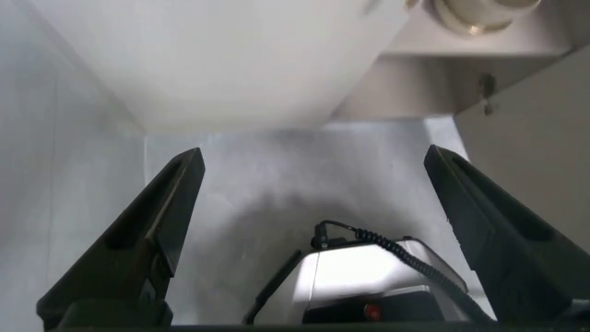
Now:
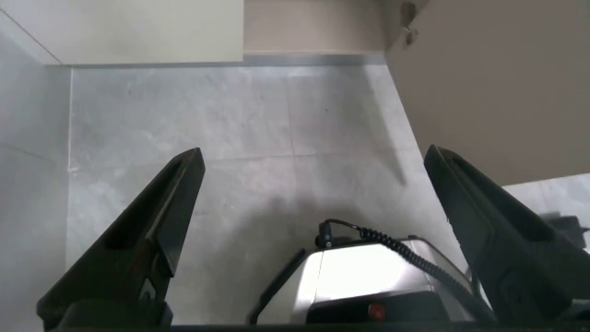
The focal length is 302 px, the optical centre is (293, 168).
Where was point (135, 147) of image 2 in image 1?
[210, 211]
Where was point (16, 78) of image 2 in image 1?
[115, 163]
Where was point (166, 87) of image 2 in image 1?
[237, 147]
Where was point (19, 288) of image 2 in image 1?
out of view
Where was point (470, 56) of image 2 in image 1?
[570, 146]
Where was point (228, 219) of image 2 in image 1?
hidden
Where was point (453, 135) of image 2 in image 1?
[538, 211]
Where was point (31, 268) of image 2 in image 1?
out of view
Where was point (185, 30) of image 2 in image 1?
[281, 111]
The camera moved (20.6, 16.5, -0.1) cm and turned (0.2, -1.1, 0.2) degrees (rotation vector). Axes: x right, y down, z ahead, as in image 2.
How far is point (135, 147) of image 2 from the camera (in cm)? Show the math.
Match in image 1: (210, 211)
Lens distortion: small
Corrected for the turn = (210, 211) rotated by (-0.2, 1.1, -0.2) degrees = (216, 212)
Parallax in x = 216 - 135 = 81 px
Pixels from centre = 216 - 293 = -77 px
Depth = (focal length × move right - pixels from centre × move ahead) / parallax = (302 × 20.6 - (-77) × (-0.1)) / 81 = (6221.2 - 7.7) / 81 = 6213.5 / 81 = 76.7 cm
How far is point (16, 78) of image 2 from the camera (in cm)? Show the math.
Match in image 1: (115, 163)
Lens distortion: small
Corrected for the turn = (115, 163) rotated by (-0.2, 1.1, -0.2) degrees = (123, 165)
Parallax in x = 123 - 16 = 107 px
Pixels from centre = 123 - 293 = -170 px
Depth = (focal length × move right - pixels from centre × move ahead) / parallax = (302 × 20.6 - (-170) × (-0.1)) / 107 = (6221.2 - 17) / 107 = 6204.2 / 107 = 58.0 cm
